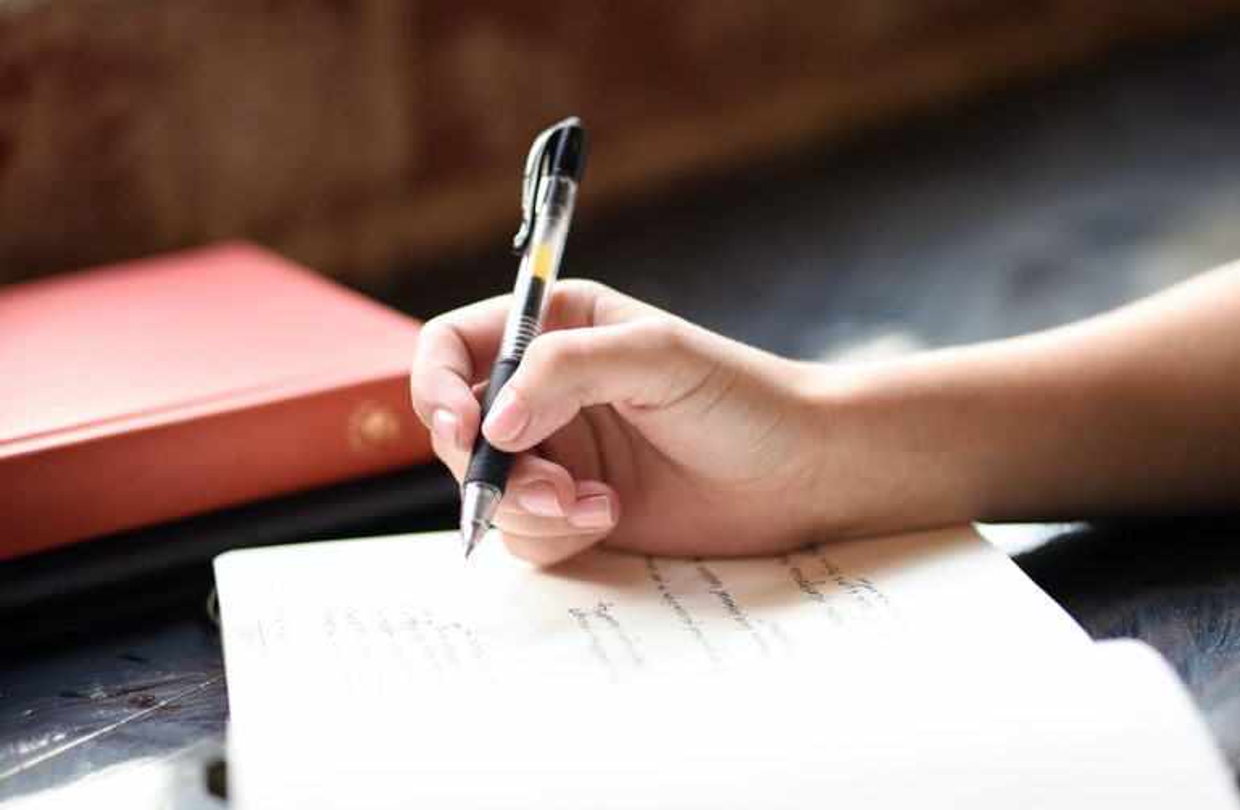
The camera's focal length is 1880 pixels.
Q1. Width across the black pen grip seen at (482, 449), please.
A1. 0.01 metres.

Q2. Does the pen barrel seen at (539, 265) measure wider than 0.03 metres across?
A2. No.

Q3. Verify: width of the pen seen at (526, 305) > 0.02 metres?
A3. No.

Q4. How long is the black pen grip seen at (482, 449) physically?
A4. 0.04 metres.

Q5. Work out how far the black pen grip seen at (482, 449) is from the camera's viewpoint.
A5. 0.53 metres.

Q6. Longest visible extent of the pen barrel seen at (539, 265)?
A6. 0.06 metres.

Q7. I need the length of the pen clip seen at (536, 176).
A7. 0.04 metres.

